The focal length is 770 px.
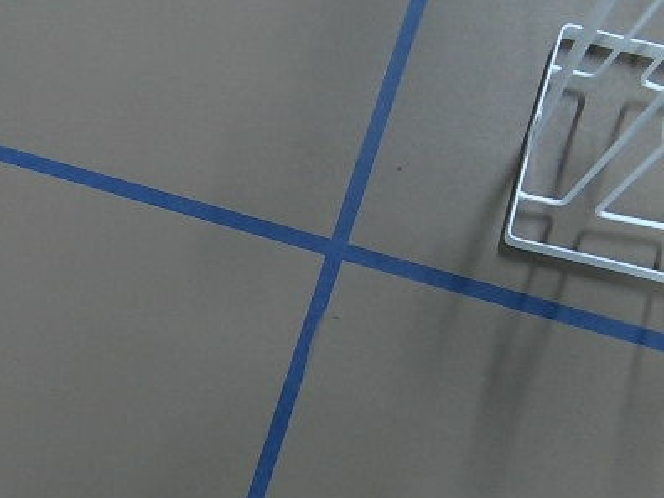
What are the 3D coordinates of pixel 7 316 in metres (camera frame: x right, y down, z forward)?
(-0.194, 0.040, 0.452)

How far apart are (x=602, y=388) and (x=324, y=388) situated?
5.92 inches

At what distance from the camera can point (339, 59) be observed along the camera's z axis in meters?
0.48

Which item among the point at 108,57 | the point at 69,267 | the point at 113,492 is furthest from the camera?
the point at 108,57

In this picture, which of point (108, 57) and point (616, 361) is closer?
point (616, 361)

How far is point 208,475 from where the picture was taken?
42.4 centimetres

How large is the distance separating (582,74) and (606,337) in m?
0.15

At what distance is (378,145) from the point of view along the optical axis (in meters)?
0.46

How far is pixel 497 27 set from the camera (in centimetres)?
47.6

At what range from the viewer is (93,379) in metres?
0.44

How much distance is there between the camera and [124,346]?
0.44 meters

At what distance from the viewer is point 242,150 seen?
0.47 m

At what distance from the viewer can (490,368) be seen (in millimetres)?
429

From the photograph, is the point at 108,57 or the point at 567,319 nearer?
the point at 567,319

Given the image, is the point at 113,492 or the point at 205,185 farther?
the point at 205,185

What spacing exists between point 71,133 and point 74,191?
1.51 inches

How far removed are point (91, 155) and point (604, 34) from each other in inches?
12.19

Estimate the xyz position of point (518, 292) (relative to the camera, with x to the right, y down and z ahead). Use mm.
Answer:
(104, 25, 438)

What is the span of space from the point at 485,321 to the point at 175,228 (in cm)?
18.8

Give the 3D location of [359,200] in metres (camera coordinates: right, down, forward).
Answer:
(0.016, -0.028, 0.457)

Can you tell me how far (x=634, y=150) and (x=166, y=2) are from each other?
0.30 metres

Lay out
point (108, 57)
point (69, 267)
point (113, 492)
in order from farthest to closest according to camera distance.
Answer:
point (108, 57), point (69, 267), point (113, 492)

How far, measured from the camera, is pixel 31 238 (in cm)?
46.3
